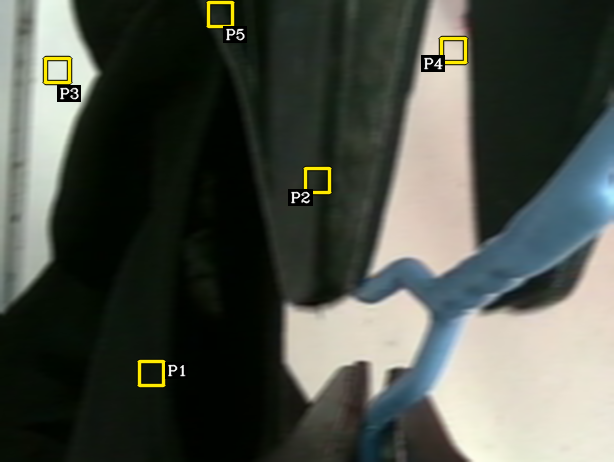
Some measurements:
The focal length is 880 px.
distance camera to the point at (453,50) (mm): 625
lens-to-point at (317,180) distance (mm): 90
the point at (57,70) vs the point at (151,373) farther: point at (57,70)
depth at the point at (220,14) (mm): 107
